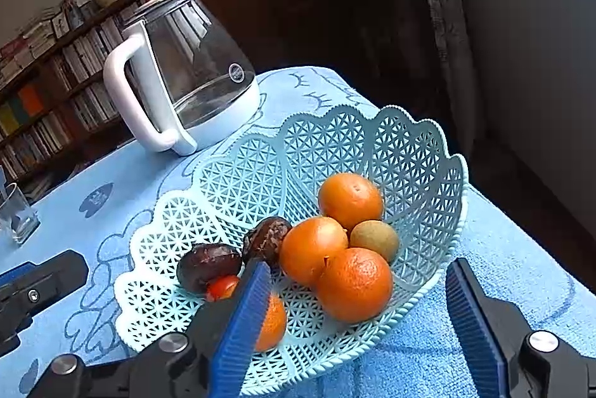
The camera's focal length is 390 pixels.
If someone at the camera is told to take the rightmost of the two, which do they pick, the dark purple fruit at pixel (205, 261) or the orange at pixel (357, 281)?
the orange
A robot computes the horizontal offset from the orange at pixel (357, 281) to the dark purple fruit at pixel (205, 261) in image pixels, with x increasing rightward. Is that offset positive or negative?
negative
